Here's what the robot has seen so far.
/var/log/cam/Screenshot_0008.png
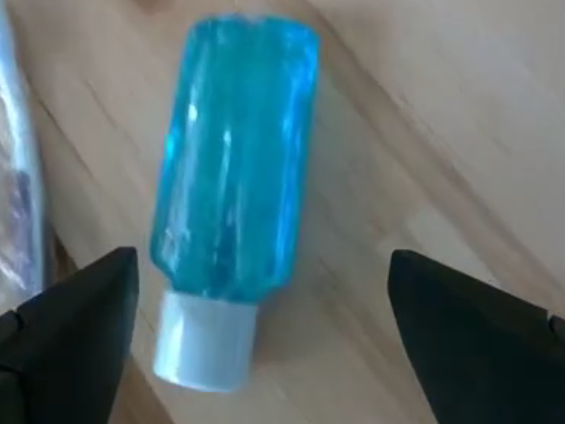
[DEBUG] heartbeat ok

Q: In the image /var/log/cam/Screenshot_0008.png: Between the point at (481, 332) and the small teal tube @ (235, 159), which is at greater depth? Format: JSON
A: {"estimate": "small teal tube @ (235, 159)"}
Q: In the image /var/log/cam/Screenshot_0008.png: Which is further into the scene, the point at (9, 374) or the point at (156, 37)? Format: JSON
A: {"estimate": "point at (156, 37)"}
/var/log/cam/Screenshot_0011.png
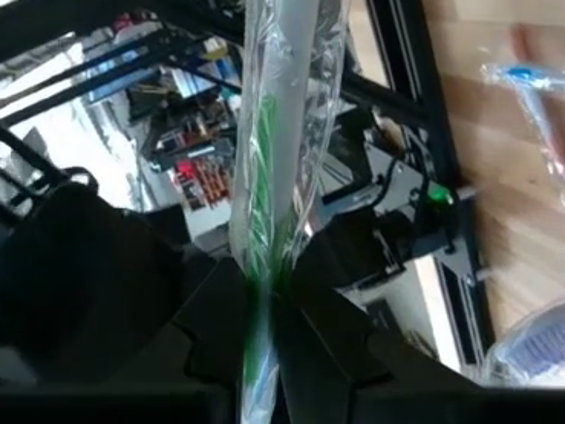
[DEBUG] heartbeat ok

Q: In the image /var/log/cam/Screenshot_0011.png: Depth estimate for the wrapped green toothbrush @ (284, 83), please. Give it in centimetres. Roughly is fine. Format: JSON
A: {"estimate_cm": 8}
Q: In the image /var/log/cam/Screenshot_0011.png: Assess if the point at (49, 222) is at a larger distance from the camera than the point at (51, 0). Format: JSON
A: {"estimate": false}
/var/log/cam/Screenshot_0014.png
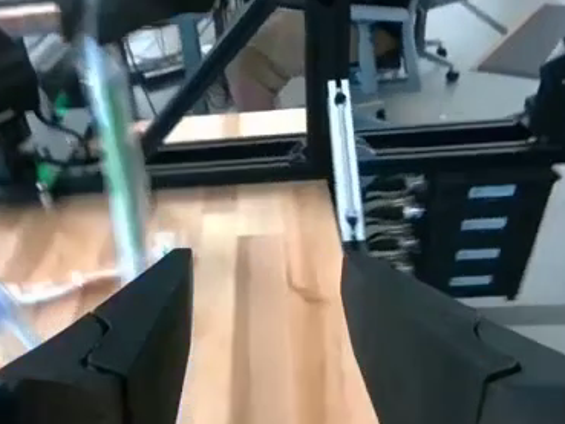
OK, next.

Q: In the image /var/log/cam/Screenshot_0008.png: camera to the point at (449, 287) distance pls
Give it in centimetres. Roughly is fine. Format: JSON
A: {"estimate_cm": 9}
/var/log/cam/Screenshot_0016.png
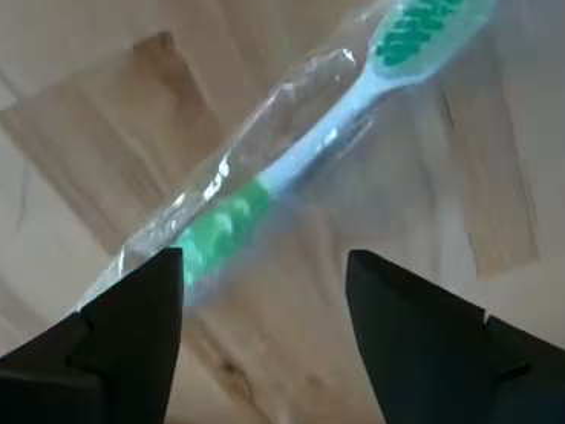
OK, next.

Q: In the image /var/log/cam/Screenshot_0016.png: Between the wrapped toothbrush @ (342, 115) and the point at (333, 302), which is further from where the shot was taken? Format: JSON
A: {"estimate": "point at (333, 302)"}
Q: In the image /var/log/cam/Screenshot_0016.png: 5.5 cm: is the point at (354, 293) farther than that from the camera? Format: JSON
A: {"estimate": true}
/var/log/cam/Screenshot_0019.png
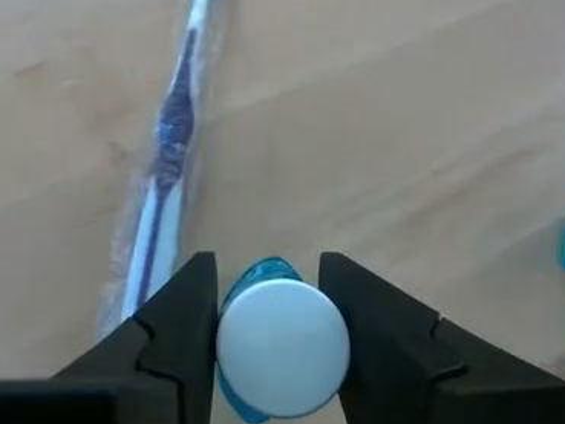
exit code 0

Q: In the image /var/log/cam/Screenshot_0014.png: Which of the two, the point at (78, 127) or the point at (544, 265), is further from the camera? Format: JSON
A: {"estimate": "point at (544, 265)"}
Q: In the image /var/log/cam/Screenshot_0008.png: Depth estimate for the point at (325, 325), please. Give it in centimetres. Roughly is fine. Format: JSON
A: {"estimate_cm": 13}
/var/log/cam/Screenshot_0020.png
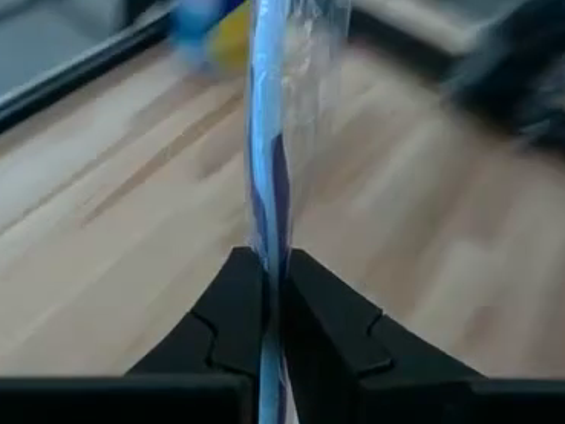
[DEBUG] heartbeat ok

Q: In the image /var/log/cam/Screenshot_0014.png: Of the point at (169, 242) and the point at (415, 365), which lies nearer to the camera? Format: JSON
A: {"estimate": "point at (415, 365)"}
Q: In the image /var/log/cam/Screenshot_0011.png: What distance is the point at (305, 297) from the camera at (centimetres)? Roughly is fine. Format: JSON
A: {"estimate_cm": 8}
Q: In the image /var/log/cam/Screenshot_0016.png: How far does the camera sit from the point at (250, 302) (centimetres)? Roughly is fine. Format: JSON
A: {"estimate_cm": 14}
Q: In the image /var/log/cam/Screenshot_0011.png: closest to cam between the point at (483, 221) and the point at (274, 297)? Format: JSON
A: {"estimate": "point at (274, 297)"}
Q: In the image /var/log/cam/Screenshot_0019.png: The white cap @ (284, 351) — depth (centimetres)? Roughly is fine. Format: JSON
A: {"estimate_cm": 8}
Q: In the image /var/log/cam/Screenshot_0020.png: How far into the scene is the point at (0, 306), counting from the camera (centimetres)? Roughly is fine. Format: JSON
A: {"estimate_cm": 36}
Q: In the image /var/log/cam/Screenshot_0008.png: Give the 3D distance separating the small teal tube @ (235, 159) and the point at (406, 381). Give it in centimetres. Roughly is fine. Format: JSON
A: {"estimate_cm": 7}
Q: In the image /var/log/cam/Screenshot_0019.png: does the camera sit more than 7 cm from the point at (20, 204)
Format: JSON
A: {"estimate": true}
